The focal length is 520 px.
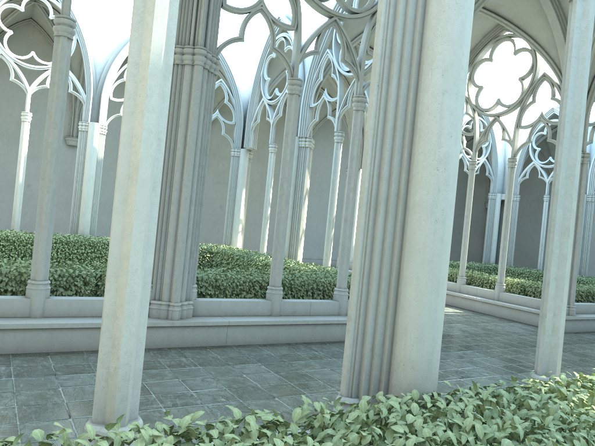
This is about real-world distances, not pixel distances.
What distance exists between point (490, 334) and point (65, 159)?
14.9 m

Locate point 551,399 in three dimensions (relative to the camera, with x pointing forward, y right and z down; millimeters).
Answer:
(3105, 1532, 1066)

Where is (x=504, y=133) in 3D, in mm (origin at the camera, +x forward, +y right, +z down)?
(13718, 5515, -2390)

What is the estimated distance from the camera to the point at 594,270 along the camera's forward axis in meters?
23.8

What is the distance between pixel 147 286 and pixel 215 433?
760mm

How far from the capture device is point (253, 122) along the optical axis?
16.0 meters

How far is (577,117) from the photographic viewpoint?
13.3ft

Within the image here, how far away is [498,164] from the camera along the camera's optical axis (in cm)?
2305

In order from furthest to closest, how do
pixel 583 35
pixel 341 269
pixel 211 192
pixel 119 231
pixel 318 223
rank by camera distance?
pixel 318 223
pixel 211 192
pixel 341 269
pixel 583 35
pixel 119 231

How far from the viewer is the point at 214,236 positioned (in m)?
20.9

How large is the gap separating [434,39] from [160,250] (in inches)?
199

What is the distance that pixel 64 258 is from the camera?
1330 cm

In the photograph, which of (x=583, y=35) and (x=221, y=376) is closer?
(x=583, y=35)

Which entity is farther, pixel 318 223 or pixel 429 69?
pixel 318 223

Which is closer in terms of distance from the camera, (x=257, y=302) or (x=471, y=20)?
(x=471, y=20)

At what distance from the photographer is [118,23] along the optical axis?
16077mm

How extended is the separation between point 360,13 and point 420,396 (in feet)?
23.8

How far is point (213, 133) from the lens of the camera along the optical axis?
20.7m

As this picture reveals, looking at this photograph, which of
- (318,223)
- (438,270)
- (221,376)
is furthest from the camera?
(318,223)

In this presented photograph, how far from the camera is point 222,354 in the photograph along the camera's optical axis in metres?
6.78

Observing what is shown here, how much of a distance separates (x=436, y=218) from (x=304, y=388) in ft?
11.2

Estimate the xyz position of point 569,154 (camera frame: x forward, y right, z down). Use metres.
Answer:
(4.06, 2.14, -0.54)

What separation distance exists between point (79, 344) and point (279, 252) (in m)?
3.11
